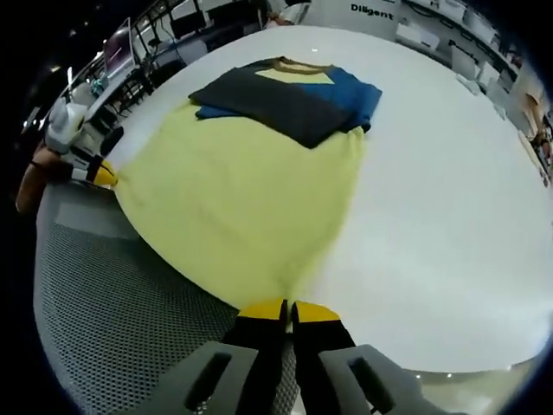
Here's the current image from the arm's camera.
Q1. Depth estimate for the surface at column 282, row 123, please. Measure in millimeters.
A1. 228 millimeters

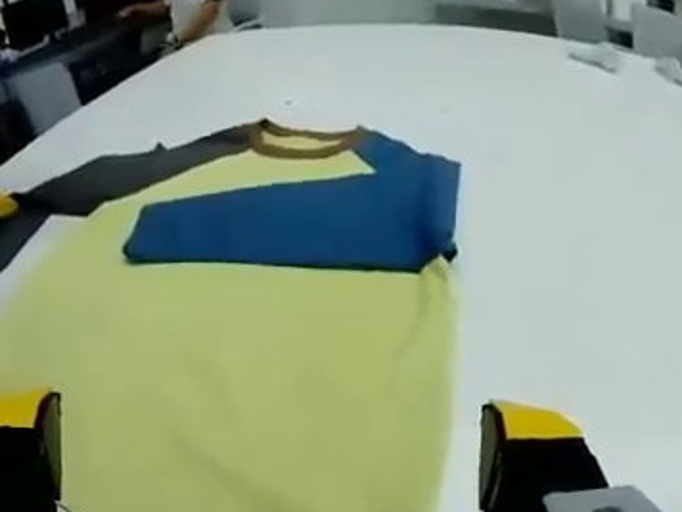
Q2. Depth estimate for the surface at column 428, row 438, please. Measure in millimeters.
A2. 203 millimeters

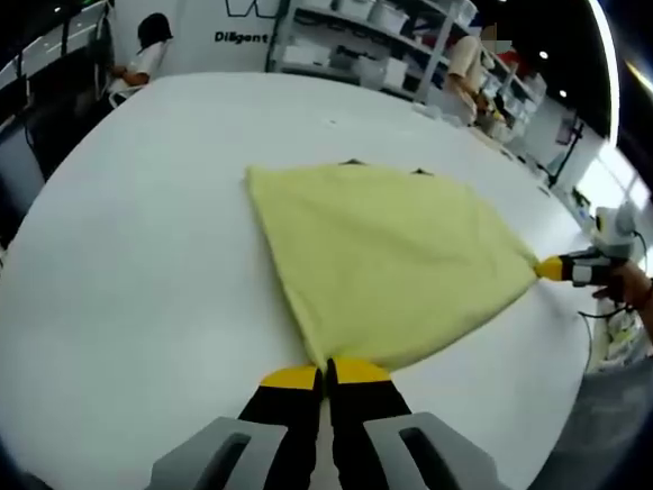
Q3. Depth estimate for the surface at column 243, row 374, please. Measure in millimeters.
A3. 111 millimeters

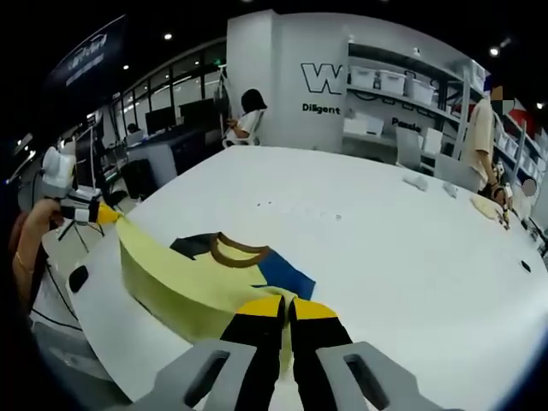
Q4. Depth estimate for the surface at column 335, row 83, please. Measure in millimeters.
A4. 1908 millimeters

